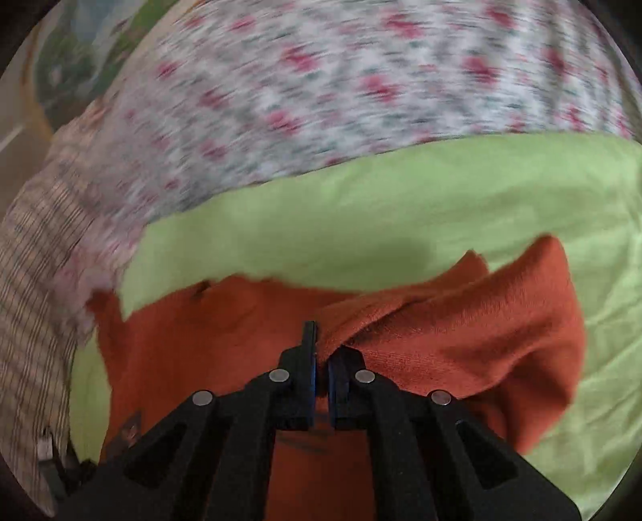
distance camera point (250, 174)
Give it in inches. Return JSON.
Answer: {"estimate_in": 14.8}
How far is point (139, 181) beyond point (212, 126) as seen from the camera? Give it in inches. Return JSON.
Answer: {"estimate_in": 4.7}
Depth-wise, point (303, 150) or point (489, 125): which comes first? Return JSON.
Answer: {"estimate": "point (489, 125)"}
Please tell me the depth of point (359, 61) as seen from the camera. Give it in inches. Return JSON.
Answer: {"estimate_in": 8.5}
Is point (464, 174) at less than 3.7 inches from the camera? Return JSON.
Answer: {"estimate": false}
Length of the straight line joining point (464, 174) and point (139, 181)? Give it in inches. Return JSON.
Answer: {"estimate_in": 23.9}
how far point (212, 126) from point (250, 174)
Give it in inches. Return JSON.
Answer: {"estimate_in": 4.1}
